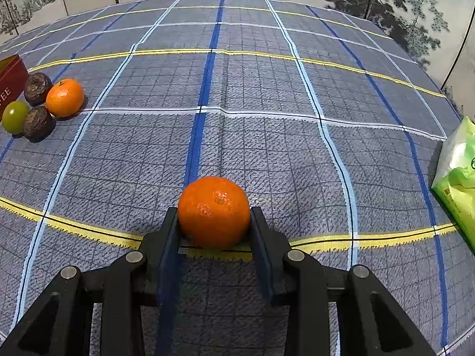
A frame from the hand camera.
(1) Ignore everything else; how wide is the orange at (213, 206)? Use millimetres.
Solution: 35 mm
